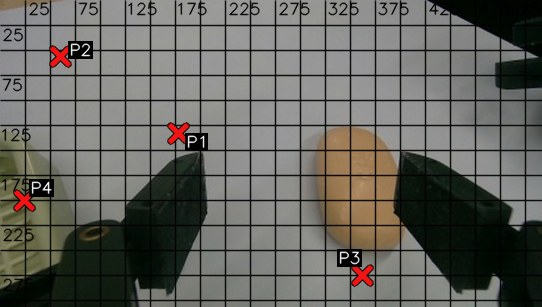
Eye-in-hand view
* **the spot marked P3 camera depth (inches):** 6.4
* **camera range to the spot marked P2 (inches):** 9.6
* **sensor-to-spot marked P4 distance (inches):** 5.4
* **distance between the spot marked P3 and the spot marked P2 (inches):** 11.7
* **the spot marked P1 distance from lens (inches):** 8.2
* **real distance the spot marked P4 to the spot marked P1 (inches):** 3.8
